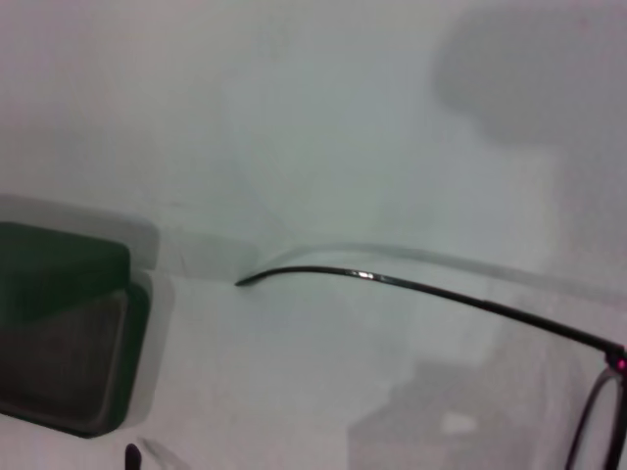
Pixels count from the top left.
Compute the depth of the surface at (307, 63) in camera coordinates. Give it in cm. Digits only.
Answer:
27.4
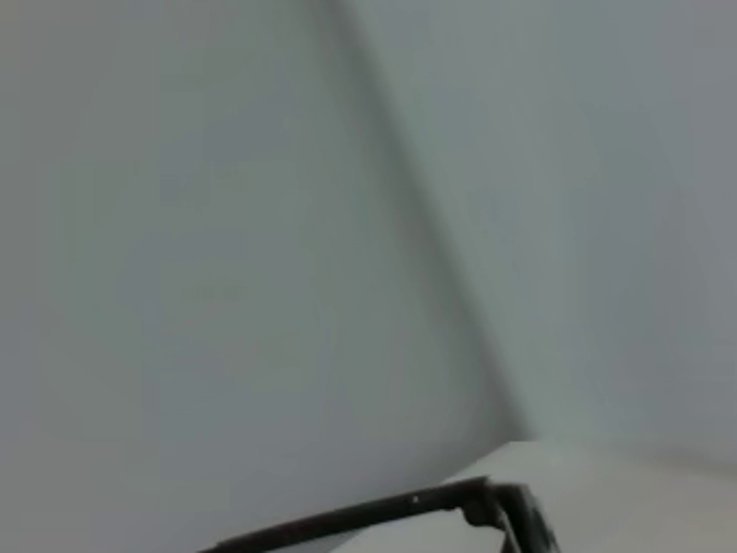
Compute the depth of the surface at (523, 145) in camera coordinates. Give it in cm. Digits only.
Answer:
74.4
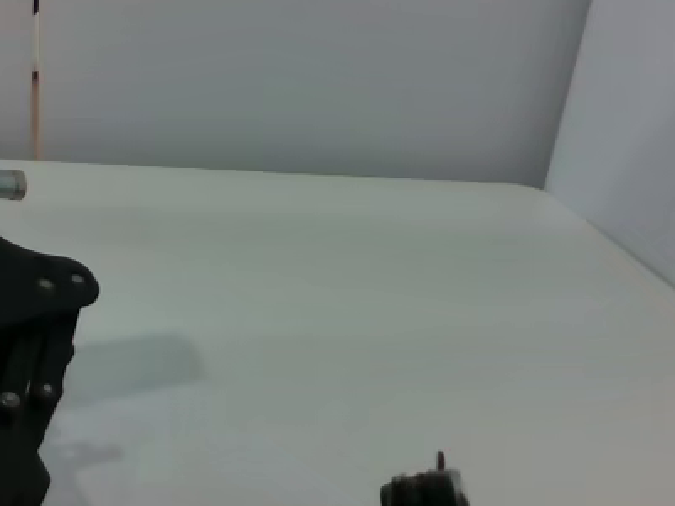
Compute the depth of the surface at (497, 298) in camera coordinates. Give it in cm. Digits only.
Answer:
62.9
